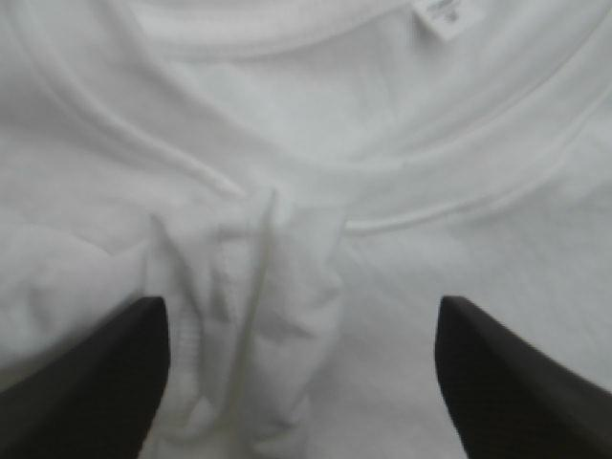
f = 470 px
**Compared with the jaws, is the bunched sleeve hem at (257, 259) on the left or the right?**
I'm going with left.

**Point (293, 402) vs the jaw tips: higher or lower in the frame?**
In the frame, point (293, 402) appears lower than the jaw tips.

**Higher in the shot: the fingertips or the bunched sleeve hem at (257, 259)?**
In the shot, the bunched sleeve hem at (257, 259) appears higher than the fingertips.

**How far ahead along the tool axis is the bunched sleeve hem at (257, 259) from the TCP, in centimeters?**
Roughly 0.6 centimeters ahead of the tips.

